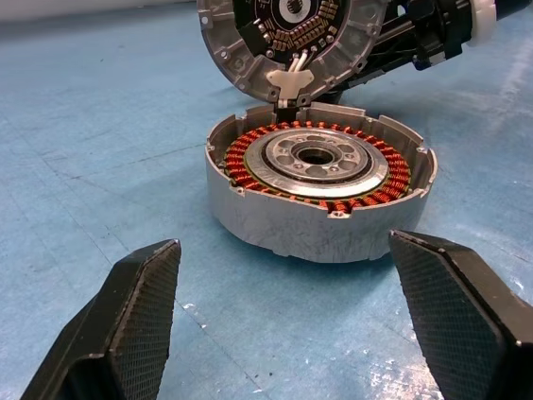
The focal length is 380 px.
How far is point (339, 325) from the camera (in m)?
0.12
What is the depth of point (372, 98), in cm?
25.0
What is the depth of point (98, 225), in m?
0.16
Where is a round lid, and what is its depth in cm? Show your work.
Location: (288, 33)
Edge pixels: (203, 36), (377, 36)
Size in pixels = 377 - 203 = 174 px
Actual size ≈ 7.9 cm
Distance = focal length × actual size / size in pixels = 380 × 7.9 / 174 = 17.3 cm
